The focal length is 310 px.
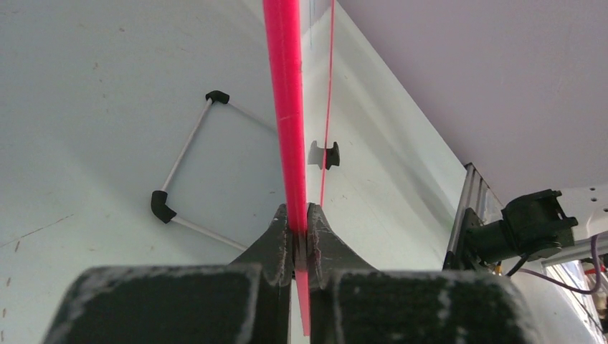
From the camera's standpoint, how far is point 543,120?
0.660 metres

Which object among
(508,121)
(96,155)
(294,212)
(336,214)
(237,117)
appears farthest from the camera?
(508,121)

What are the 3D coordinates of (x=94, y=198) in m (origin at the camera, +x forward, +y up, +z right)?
(0.207, -0.017, -0.143)

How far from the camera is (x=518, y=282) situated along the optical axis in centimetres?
62.0

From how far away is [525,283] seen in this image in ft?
2.115

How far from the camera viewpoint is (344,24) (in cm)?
67.8

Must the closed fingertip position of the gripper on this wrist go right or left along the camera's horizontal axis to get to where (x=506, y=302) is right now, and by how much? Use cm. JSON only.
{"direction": "right", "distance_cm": 2.3}

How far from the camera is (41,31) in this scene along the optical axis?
9.40 inches

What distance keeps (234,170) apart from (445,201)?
439 mm

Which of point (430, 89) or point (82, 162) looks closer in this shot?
point (82, 162)

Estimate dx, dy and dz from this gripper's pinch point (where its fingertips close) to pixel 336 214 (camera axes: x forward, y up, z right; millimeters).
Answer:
(211, -30, 37)

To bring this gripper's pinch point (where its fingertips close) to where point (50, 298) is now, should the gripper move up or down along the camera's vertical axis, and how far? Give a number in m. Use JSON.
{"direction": "down", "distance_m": 0.051}

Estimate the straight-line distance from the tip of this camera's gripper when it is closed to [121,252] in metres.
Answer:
0.136

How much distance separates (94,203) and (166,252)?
0.058 m

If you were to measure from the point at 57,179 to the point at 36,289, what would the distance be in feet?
0.224

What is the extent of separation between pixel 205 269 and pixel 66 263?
0.201m

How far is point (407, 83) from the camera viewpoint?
0.764m

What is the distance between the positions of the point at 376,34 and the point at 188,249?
69.9cm

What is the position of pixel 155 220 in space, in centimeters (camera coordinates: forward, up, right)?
(22.6, -3.5, -11.1)

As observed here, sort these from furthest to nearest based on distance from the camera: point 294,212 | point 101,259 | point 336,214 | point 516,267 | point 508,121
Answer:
point 508,121
point 516,267
point 336,214
point 101,259
point 294,212

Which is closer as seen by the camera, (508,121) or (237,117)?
(237,117)

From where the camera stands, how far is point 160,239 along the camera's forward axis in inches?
8.73

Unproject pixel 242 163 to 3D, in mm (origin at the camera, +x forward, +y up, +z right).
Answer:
(305, 9, -63)

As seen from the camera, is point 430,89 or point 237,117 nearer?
point 237,117

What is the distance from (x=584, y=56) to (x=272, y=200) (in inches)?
26.66

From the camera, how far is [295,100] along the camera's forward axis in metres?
0.073

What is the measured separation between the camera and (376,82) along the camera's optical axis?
64.1 centimetres
